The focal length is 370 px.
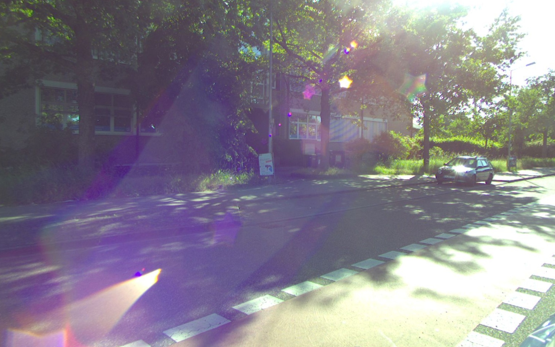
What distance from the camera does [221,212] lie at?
8299 millimetres

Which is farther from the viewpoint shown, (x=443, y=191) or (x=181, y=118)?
(x=443, y=191)

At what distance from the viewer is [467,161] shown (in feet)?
68.9

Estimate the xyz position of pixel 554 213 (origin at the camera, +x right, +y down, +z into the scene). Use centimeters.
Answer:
(709, 96, 1015)

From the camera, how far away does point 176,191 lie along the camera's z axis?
1128 centimetres

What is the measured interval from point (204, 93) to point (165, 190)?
4885 millimetres

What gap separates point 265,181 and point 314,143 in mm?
11472

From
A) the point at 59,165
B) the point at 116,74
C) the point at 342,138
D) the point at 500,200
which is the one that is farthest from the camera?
the point at 342,138

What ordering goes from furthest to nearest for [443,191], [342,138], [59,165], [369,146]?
1. [342,138]
2. [369,146]
3. [443,191]
4. [59,165]

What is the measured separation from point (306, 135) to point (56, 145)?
2114 cm

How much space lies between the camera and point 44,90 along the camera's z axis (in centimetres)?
1816

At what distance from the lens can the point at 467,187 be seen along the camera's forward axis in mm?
17053

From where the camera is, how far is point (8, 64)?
15.2 m

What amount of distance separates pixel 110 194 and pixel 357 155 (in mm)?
22265

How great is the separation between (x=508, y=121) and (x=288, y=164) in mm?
22244

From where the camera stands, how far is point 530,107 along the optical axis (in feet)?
144

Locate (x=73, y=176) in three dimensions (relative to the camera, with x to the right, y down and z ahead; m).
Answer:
(-5.65, 0.10, 9.69)

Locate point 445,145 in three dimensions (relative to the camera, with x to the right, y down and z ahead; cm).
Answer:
(1782, -295, 4071)

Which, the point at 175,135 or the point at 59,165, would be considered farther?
the point at 175,135

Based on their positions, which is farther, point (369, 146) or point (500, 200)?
point (369, 146)

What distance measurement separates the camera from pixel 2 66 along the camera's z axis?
15.0m

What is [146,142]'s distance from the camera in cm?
2019

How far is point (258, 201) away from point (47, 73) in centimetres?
1291
